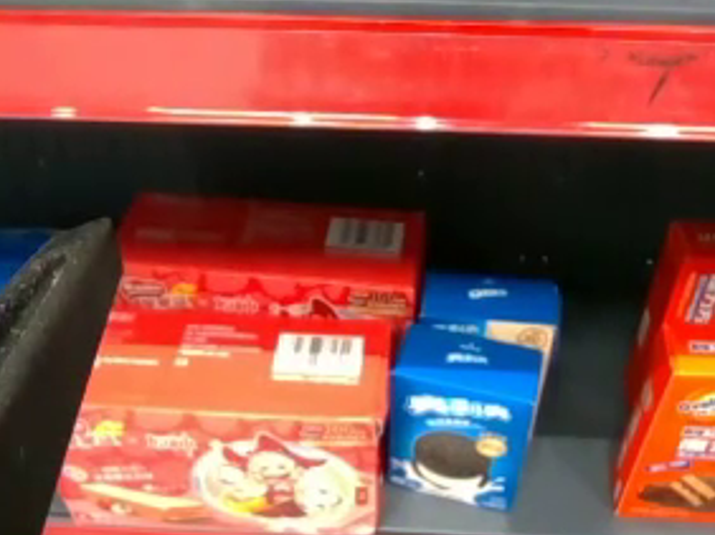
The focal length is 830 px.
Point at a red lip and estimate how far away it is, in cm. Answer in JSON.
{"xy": [401, 67], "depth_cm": 31.2}
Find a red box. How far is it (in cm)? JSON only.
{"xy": [239, 386], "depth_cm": 53.0}
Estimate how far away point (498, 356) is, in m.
0.572
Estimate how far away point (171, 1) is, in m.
0.313
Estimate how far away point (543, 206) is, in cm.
73.5
